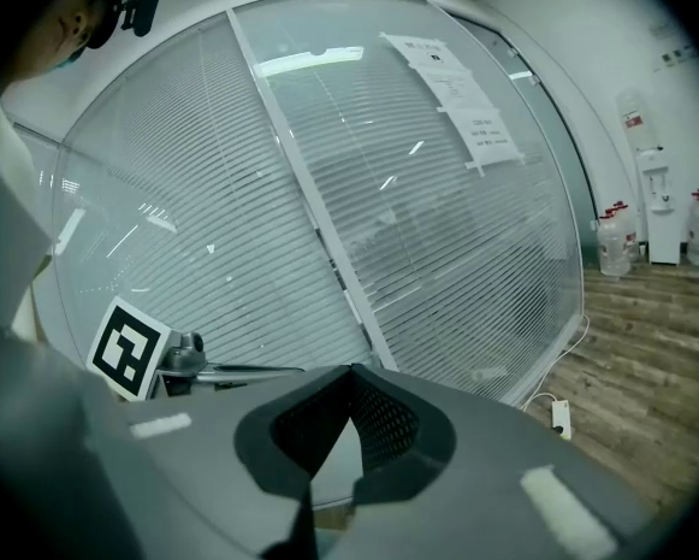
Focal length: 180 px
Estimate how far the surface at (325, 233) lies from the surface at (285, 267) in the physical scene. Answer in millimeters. roughly 133 mm
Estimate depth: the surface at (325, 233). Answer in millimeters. 406 mm or so.
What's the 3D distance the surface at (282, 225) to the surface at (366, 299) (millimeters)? Straight line: 275 mm.
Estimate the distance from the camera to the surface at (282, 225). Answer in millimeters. Around 426 mm.
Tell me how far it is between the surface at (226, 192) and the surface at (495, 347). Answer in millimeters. approx 1013 mm
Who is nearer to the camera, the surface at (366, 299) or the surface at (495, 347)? The surface at (366, 299) is closer to the camera.
